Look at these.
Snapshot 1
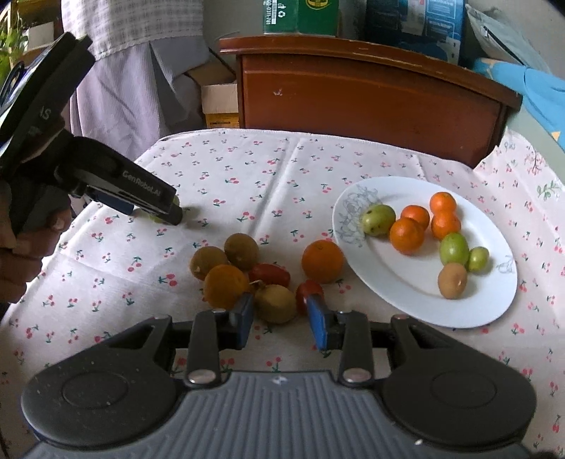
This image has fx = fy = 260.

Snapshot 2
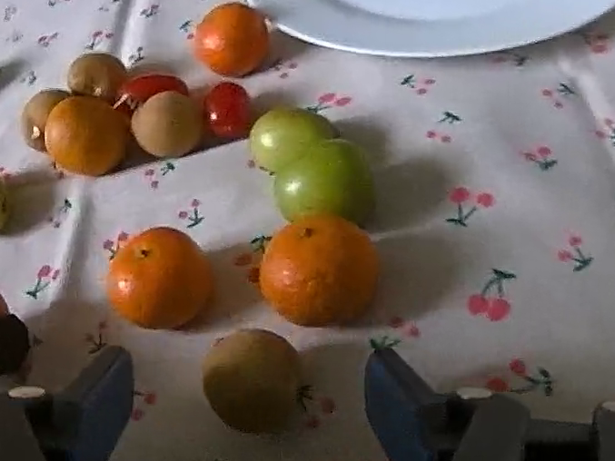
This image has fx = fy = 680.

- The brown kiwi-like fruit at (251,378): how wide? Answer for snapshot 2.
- Around 2.5 cm.
